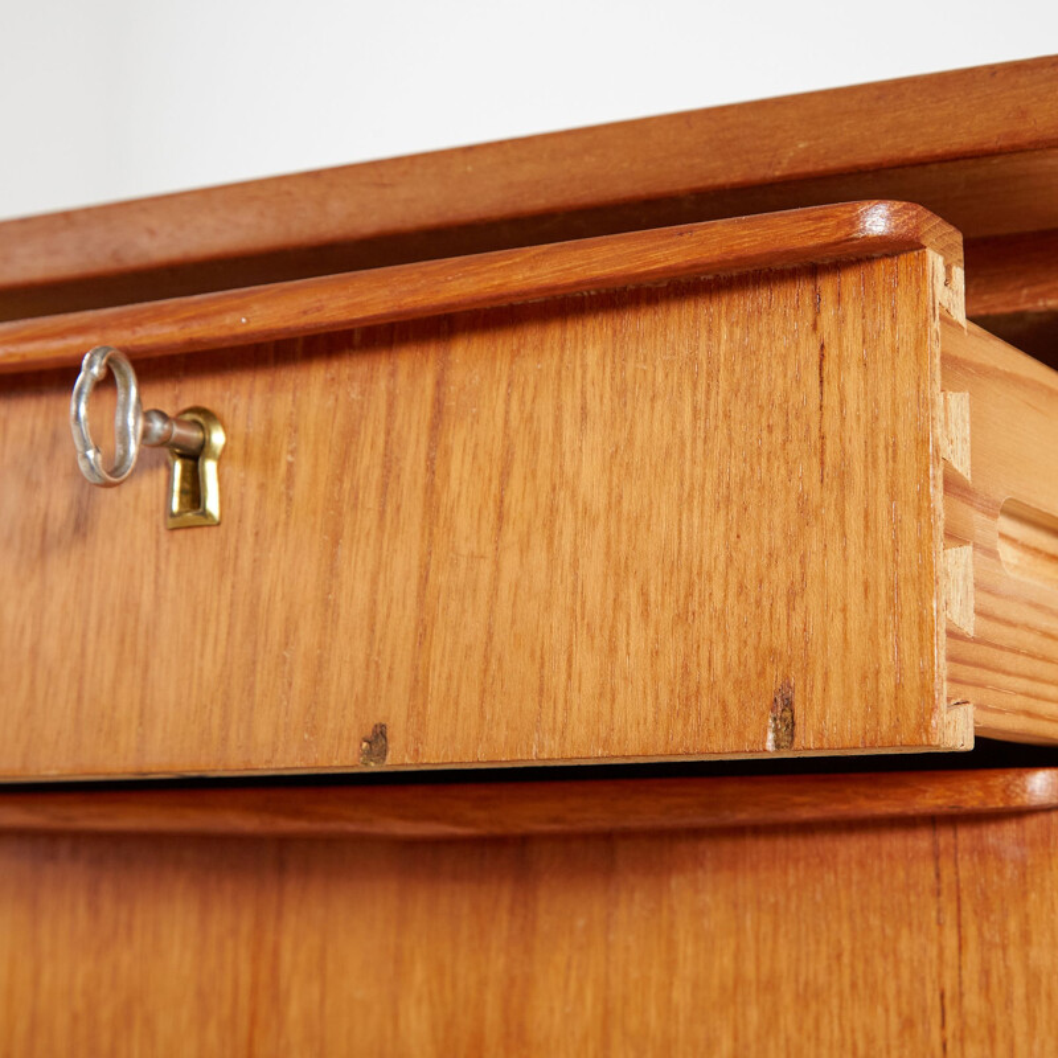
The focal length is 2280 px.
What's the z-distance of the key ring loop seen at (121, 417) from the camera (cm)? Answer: Roughly 41.8 cm.
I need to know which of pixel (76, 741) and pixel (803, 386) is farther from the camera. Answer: Pixel (76, 741).
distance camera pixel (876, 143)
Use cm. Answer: Roughly 40.6 cm.
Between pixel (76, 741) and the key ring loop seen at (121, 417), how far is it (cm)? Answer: Roughly 6.9 cm.
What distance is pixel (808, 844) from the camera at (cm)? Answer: Roughly 45.9 cm.
